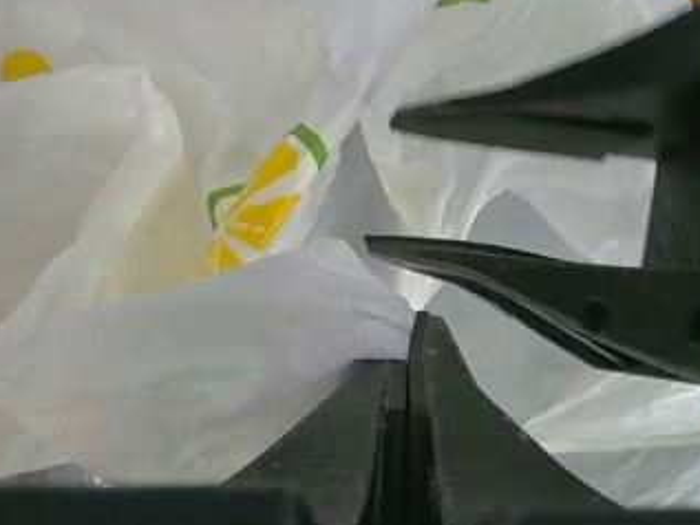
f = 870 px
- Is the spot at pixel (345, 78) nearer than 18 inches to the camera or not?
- Yes.
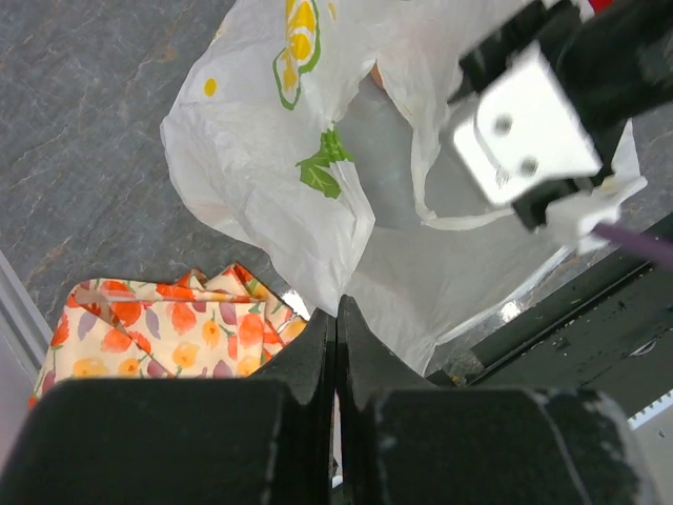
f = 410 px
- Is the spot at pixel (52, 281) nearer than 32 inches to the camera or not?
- Yes.
